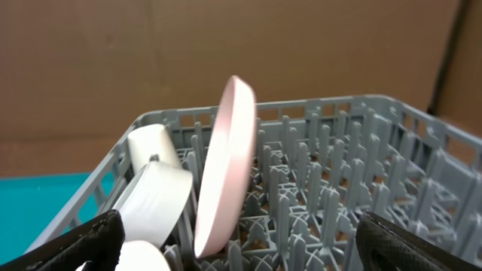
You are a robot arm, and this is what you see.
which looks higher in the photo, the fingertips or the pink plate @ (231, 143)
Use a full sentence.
The pink plate @ (231, 143) is higher in the photo.

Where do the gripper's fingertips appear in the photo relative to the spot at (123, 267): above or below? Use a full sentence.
In the photo, the gripper's fingertips are above the spot at (123, 267).

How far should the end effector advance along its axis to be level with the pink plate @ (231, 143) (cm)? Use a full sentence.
The gripper's remaining advance to be level with the pink plate @ (231, 143) is 8.7 centimetres.

